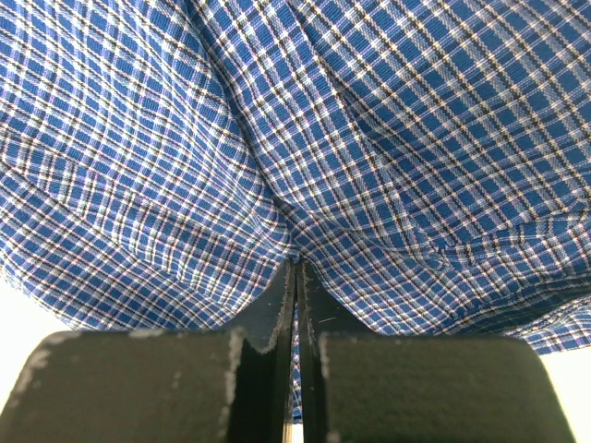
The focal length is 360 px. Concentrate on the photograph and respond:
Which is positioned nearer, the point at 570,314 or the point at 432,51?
the point at 432,51

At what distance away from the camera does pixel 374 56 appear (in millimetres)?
94

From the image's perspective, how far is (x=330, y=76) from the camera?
0.098 metres

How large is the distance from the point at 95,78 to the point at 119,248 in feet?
0.224

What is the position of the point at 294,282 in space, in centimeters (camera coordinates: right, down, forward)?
(-0.1, 2.0, 11.3)

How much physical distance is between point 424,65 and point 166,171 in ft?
0.310

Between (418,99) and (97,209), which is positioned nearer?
(418,99)

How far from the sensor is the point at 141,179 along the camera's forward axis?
136mm

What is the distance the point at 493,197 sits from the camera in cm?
10.8

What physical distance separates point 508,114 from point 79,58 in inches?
5.20

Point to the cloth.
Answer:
(295, 368)

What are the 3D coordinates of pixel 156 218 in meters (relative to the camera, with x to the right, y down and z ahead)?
(-0.058, -0.001, 0.143)

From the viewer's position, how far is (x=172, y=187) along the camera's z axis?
0.136m

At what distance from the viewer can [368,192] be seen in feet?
0.366

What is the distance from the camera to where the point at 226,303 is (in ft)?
0.512

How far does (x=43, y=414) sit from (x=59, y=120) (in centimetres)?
13.0

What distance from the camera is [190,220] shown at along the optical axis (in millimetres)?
142

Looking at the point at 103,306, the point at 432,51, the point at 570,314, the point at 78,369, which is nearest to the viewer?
the point at 78,369
